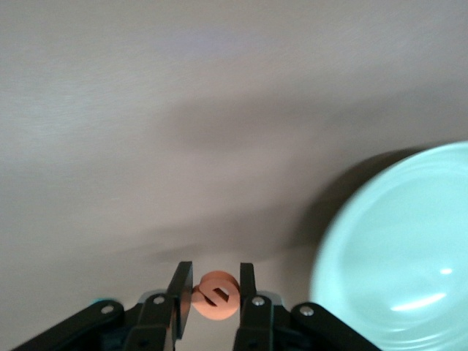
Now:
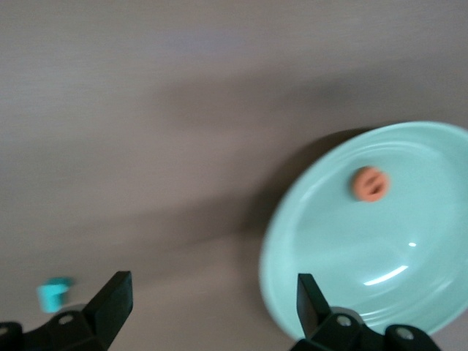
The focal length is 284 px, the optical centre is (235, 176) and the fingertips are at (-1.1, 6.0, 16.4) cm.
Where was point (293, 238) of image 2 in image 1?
[339, 263]
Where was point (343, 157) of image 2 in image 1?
[392, 179]
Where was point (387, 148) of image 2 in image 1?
[435, 169]
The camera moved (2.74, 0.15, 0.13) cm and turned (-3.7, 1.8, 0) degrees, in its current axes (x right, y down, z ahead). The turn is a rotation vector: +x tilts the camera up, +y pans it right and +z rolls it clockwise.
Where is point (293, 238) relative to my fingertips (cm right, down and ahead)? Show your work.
Match in image 1: (339, 263)
Lens distortion: small
With the camera's turn undone = (339, 263) rotated by (3.7, -1.8, 0) degrees = (327, 242)
Disparity in x = 327 - 293 = 34 px
Pixels from centre = 327 - 235 = 92 px
Depth = (focal length * move right - pixels from centre * move ahead) / disparity = (284 * 2.74 - 92 * 0.13) / 34 = (778.16 - 11.96) / 34 = 766.2 / 34 = 22.5 cm
Right of the camera = (x - centre x) * depth / focal length = (293 - 235) * 22.5 / 284 = 4.6 cm
Down from the camera = (y - centre y) * depth / focal length = (238 - 176) * 22.5 / 284 = 4.9 cm
Offset = (right, down, depth) - fingertips = (4.6, 4.9, 22.5) - (-1.1, 6.0, 16.4) = (5.7, -1.1, 6.1) cm
Would closing now pinch that exact spot? no
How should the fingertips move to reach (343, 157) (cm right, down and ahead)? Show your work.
Match in image 1: (392, 179)
Lens distortion: small
With the camera's turn undone = (392, 179) rotated by (3.7, -1.8, 0) degrees = (381, 161)
Disparity in x = 381 - 343 = 38 px
Pixels from centre = 381 - 235 = 146 px
Depth = (focal length * move right - pixels from centre * move ahead) / disparity = (284 * 2.74 - 146 * 0.13) / 38 = (778.16 - 18.98) / 38 = 759.18 / 38 = 20.0 cm
Right of the camera = (x - centre x) * depth / focal length = (343 - 235) * 20.0 / 284 = 7.6 cm
Down from the camera = (y - centre y) * depth / focal length = (157 - 176) * 20.0 / 284 = -1.3 cm
Offset = (right, down, depth) - fingertips = (7.6, -1.3, 20.0) - (-1.1, 6.0, 16.4) = (8.7, -7.3, 3.6) cm
Would closing now pinch that exact spot? no
